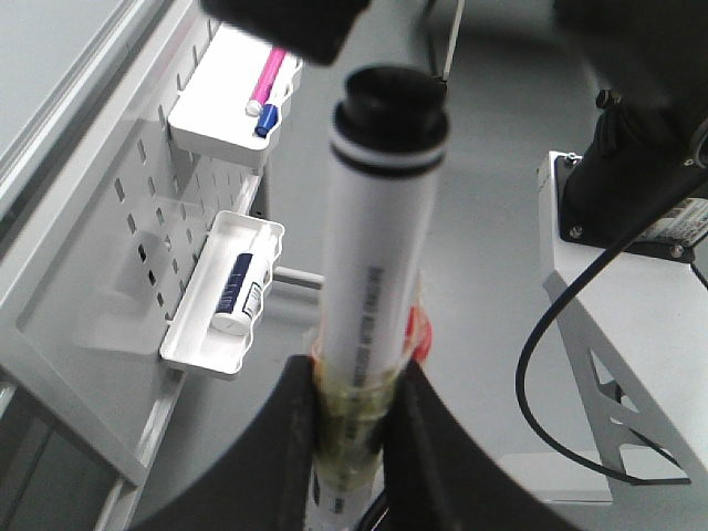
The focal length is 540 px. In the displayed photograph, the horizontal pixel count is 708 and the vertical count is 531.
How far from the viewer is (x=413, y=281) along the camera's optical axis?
8.1cm

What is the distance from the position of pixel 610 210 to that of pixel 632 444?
0.210 metres

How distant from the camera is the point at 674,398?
1.279 ft

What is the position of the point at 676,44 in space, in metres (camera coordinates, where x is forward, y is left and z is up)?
(0.070, -0.041, 0.025)

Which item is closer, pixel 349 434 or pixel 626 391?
pixel 349 434

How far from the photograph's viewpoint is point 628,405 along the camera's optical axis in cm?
43.4

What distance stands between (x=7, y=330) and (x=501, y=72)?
185.3 centimetres

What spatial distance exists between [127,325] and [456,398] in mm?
872

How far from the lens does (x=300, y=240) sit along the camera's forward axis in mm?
1383

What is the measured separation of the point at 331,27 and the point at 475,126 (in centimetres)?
171.9

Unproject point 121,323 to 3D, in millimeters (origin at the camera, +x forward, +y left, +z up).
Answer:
(451, 192, -66)

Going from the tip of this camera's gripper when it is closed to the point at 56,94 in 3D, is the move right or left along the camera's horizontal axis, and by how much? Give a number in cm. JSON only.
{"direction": "left", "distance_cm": 15.6}

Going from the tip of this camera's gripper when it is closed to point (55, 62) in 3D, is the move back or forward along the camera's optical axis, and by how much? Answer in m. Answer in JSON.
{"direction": "forward", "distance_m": 0.167}

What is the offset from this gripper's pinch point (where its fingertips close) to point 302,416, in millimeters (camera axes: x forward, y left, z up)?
(-28, 8, 5)

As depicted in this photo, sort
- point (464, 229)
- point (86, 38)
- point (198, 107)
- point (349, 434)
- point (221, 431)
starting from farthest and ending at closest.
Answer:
point (464, 229)
point (221, 431)
point (198, 107)
point (86, 38)
point (349, 434)

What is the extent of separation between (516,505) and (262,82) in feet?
1.662

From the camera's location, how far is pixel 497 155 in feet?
5.417

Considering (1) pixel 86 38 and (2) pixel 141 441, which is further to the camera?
(2) pixel 141 441

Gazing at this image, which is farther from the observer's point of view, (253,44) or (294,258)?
(294,258)

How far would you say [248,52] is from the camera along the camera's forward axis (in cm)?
55.0

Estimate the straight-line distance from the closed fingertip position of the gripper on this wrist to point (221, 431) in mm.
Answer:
1008

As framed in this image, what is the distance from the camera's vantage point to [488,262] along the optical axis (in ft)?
4.640

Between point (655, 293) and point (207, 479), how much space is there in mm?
402

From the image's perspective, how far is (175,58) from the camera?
45.3 centimetres

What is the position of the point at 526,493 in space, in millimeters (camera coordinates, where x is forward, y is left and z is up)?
(71, -22, -32)

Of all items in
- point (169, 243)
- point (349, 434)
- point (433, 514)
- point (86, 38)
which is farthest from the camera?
point (169, 243)

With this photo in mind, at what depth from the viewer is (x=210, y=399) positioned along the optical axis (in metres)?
1.073
